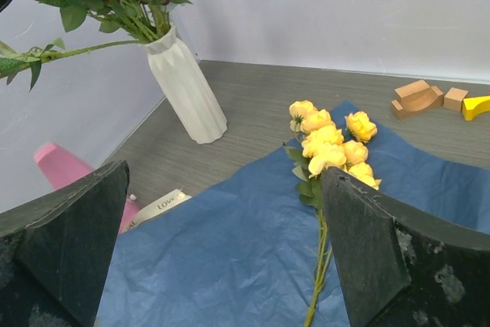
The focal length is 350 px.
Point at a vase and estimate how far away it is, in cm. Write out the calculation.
Location: (173, 64)
Edge pixels: (167, 98), (204, 77)
Apparent size = sqrt((204 - 167)^2 + (98 - 77)^2) = 43 px
Physical size ≈ 7.9 cm
Depth = focal length * physical size / apparent size = 350 * 7.9 / 43 = 64.3 cm
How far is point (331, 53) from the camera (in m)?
0.731
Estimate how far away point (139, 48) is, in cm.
91.2
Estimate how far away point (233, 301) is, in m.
0.468
